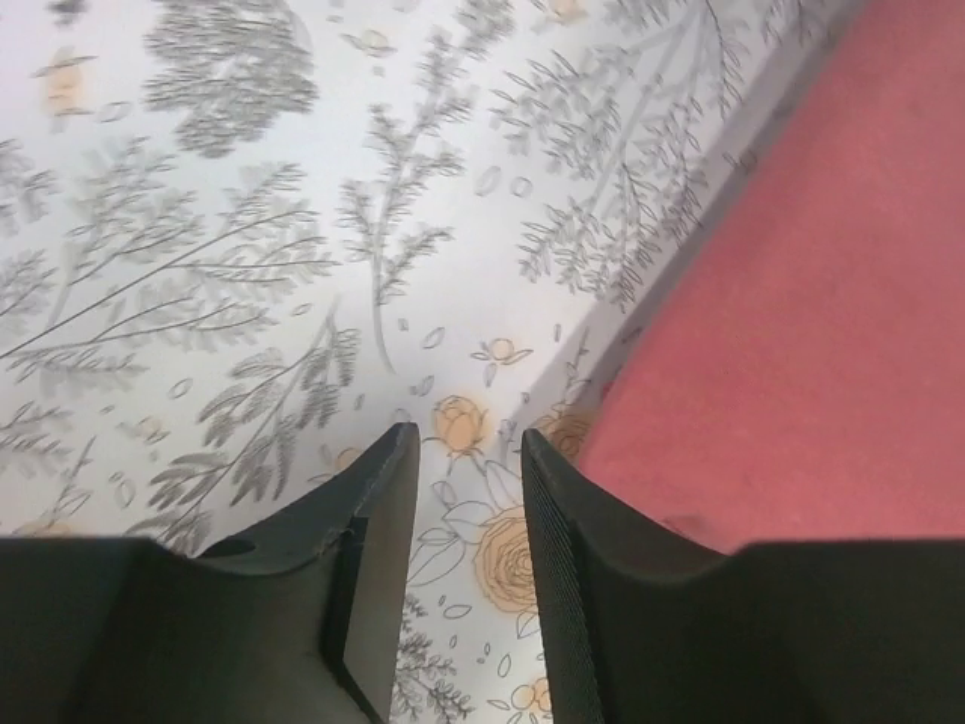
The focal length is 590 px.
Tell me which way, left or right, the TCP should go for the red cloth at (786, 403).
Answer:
right
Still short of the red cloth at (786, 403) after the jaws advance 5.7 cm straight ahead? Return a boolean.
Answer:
False
